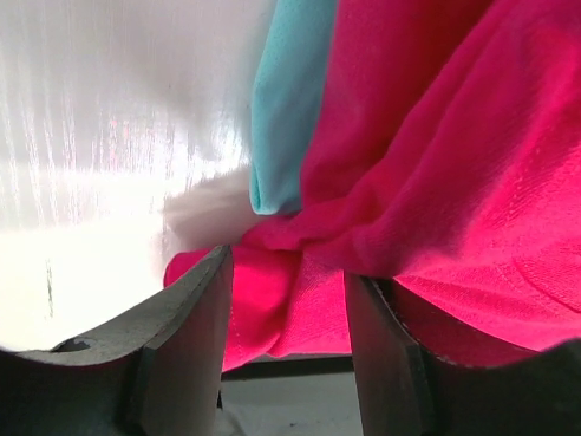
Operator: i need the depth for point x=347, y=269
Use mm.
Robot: Approx. 131 mm
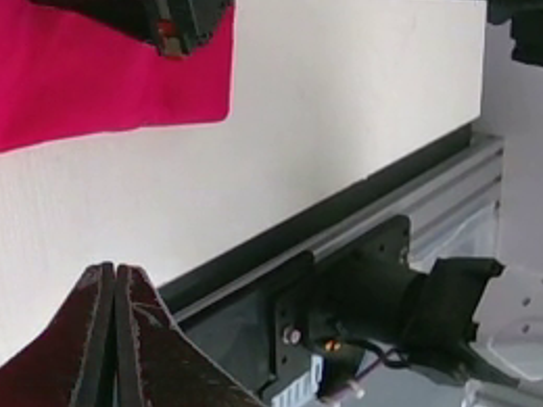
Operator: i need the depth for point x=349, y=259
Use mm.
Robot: Approx. 676 mm
